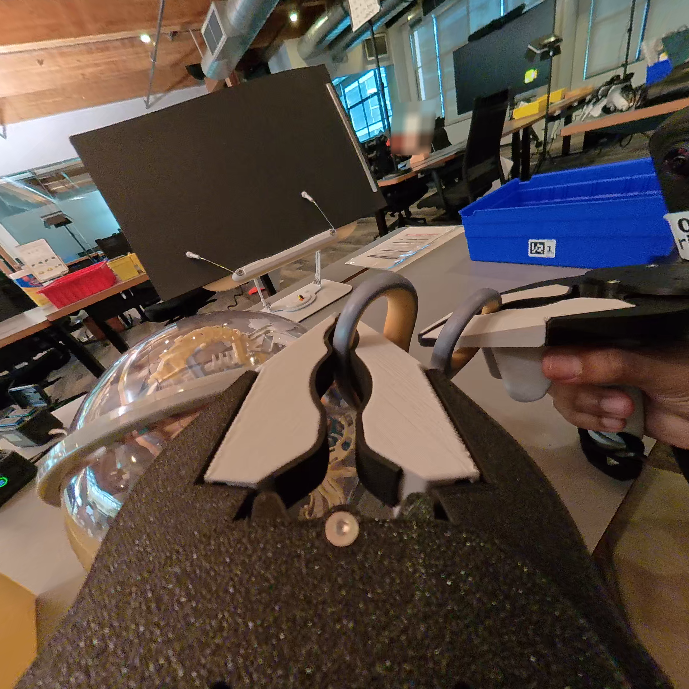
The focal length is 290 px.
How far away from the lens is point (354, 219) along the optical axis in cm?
57.8

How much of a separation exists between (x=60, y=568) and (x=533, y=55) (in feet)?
14.88

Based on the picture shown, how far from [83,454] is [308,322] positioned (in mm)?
460

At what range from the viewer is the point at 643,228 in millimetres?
374

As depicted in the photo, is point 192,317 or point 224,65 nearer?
point 192,317

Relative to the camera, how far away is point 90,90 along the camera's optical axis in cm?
476.5

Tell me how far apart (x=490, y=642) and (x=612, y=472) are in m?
0.24

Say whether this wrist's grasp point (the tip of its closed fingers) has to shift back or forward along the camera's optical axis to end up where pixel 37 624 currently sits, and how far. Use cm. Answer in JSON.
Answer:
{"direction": "forward", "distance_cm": 10.1}

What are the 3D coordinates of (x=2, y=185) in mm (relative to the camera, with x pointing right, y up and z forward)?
(-5662, 2634, 4783)

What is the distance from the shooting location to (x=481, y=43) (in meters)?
4.79

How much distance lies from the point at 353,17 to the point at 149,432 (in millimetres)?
2810

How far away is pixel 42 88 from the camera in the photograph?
14.111 feet

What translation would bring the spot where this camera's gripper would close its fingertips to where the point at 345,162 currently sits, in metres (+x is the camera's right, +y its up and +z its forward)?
(0.001, 0.344, 0.417)

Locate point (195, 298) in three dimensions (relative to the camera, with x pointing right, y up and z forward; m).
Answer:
(-1.061, 0.332, 2.063)

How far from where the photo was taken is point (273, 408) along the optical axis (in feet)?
0.27

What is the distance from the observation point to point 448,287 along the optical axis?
0.54 metres

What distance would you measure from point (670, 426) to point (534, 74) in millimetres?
6672

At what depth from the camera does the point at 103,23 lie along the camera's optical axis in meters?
3.64

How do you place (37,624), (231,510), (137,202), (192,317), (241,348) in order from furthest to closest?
(137,202), (37,624), (192,317), (241,348), (231,510)

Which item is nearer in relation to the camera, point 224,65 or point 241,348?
point 241,348

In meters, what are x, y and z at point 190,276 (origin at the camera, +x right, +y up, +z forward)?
(-0.267, 0.117, 0.501)

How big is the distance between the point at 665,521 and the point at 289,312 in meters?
0.60

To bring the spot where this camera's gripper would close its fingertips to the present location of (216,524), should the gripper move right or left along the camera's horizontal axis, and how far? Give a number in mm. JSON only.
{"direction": "left", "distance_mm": 25}

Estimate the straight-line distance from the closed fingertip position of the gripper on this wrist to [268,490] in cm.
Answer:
10.2

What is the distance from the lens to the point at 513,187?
0.62 meters

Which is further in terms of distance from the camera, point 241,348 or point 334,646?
point 241,348

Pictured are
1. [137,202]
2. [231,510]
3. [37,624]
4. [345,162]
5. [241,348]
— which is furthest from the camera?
[345,162]
